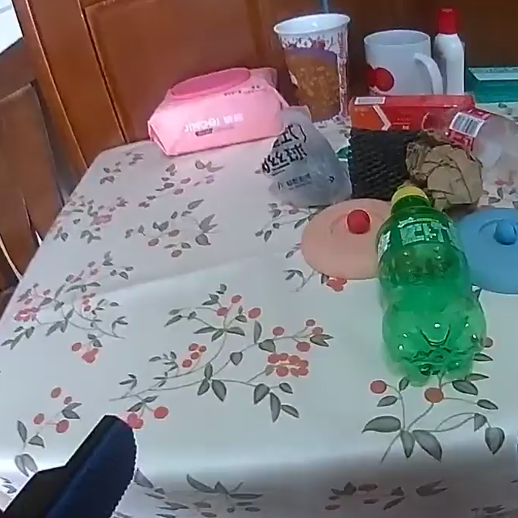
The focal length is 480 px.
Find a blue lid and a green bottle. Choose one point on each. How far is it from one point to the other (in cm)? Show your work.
Blue lid: at (502, 247), depth ≈ 34.9 cm
Green bottle: at (434, 314), depth ≈ 25.6 cm
Gap in the image plane ≈ 9.0 cm
Depth gap = 34.9 - 25.6 = 9.3 cm
Distance = √(gap in the image plane² + depth gap²) = √(9.0² + 9.3²) = 12.9 cm
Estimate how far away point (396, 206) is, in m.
0.35
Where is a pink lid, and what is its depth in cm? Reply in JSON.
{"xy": [223, 80], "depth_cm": 52.9}
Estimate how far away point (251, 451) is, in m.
0.27
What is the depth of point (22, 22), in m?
0.48
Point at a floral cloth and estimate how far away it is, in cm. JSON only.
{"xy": [296, 471], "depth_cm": 26.3}
